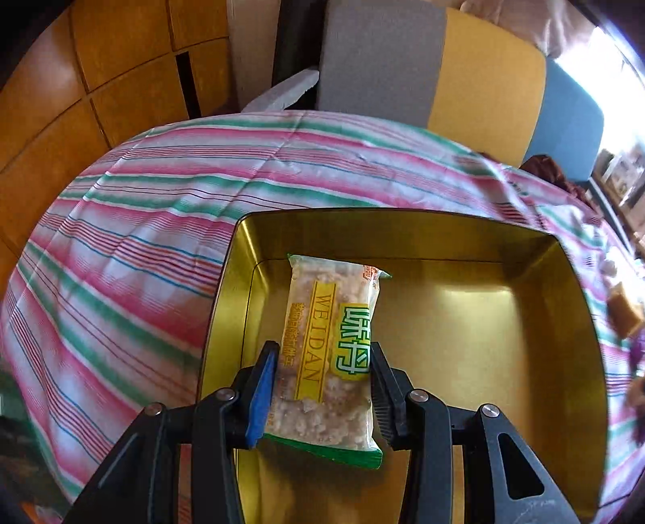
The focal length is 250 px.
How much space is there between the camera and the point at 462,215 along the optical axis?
15.2 centimetres

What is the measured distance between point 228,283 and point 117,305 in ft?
0.458

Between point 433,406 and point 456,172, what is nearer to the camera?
point 433,406

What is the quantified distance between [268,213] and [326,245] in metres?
0.049

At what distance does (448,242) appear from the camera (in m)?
0.174

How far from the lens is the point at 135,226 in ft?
0.716

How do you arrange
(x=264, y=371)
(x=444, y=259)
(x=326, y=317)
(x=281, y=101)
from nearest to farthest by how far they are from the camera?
(x=264, y=371)
(x=326, y=317)
(x=444, y=259)
(x=281, y=101)

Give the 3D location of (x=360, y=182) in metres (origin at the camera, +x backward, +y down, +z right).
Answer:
(-0.243, -0.104, 0.042)

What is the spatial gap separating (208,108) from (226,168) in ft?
2.744

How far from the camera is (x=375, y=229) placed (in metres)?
0.166

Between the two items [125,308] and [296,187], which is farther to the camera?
[296,187]

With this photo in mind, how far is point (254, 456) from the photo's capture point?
0.120 meters

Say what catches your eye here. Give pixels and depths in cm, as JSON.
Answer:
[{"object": "gold tin", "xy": [403, 230], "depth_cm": 16.6}, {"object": "snack packet", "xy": [331, 355], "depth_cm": 10.2}]

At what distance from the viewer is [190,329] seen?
0.164 meters

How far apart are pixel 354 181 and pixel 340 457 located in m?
0.240

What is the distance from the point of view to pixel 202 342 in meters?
0.160

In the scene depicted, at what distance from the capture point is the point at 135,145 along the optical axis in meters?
0.333

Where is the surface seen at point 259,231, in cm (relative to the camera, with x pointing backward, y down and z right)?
(-16.2, -3.4, -4.1)
